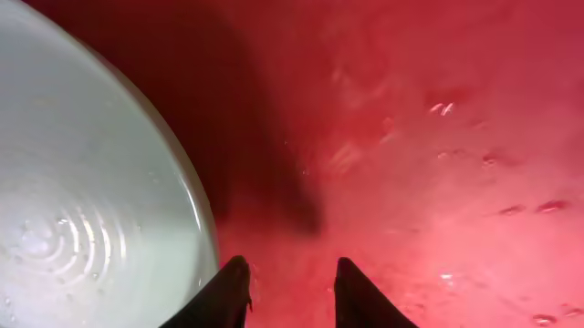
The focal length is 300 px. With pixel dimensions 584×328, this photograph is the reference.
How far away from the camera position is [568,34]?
81mm

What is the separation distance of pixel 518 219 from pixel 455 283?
32 millimetres

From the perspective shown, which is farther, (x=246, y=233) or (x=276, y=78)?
(x=246, y=233)

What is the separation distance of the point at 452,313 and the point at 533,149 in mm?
68

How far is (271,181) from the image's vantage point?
0.354 feet

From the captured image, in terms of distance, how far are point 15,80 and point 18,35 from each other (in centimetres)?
1.6

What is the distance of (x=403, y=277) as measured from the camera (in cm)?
11.2

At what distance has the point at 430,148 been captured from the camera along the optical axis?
0.096 meters

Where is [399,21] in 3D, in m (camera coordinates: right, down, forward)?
(0.032, -0.041, 0.086)

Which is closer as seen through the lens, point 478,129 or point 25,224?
point 478,129

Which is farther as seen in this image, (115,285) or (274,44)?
(115,285)

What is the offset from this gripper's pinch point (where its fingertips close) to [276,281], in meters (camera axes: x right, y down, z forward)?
(-0.005, 0.014, 0.027)

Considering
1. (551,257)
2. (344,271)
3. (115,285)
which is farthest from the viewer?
(115,285)

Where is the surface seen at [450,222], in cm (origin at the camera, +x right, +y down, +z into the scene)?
(5.6, 2.1, 10.3)

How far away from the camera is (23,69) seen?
10.2 centimetres

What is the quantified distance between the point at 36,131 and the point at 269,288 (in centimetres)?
10.7

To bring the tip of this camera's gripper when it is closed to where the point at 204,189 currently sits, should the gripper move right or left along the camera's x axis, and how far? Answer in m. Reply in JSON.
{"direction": "left", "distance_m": 0.032}

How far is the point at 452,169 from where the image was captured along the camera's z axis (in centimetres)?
9.7

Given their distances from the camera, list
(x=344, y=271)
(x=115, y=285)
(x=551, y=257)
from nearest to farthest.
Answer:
(x=344, y=271)
(x=551, y=257)
(x=115, y=285)

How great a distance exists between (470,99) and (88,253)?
0.501 feet

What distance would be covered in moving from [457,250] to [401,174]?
36 millimetres

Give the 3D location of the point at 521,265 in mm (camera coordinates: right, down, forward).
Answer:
(82, 36, 104)

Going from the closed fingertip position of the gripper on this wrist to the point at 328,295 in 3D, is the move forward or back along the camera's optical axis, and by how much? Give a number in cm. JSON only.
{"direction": "forward", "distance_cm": 2.6}

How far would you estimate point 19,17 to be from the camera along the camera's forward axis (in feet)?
0.319

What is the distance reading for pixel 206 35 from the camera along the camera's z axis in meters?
0.095

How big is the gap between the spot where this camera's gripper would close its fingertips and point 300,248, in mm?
21

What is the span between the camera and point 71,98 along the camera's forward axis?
0.103 metres
